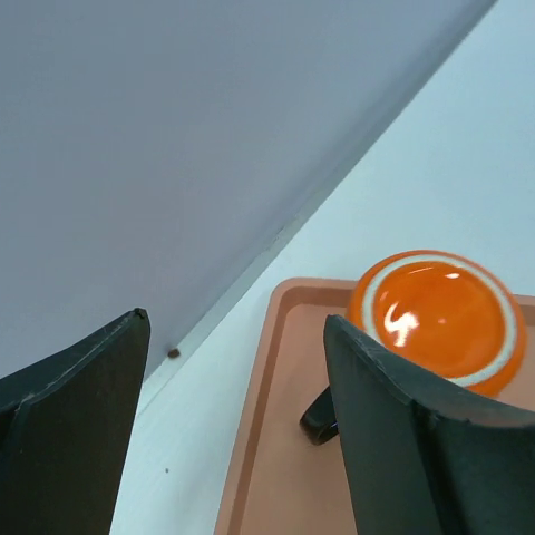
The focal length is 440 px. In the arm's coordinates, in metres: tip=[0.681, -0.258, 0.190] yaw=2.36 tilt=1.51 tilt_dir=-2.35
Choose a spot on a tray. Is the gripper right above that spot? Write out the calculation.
Tray: pixel (287, 485)
Where the gripper would land: (269, 440)
Offset right in the image ≈ 0.009 m
Offset up in the image ≈ -0.025 m
Image right, in the arm's axes = (cos(yaw), sin(yaw)) = (cos(2.36), sin(2.36)) = (-0.710, 0.704)
Image up, in the arm's axes = (-sin(yaw), cos(yaw)) = (-0.704, -0.710)
Move = offset right × image right + offset up × image up = 0.009 × (-0.710, 0.704) + (-0.025) × (-0.704, -0.710) = (0.011, 0.024) m
Target = tip + move = (0.681, -0.258) + (0.011, 0.024) = (0.692, -0.234) m
Distance to move = √(0.011² + 0.024²) = 0.026 m
Lined up (within 0.02 m)? 0.026 ≥ 0.02, so no
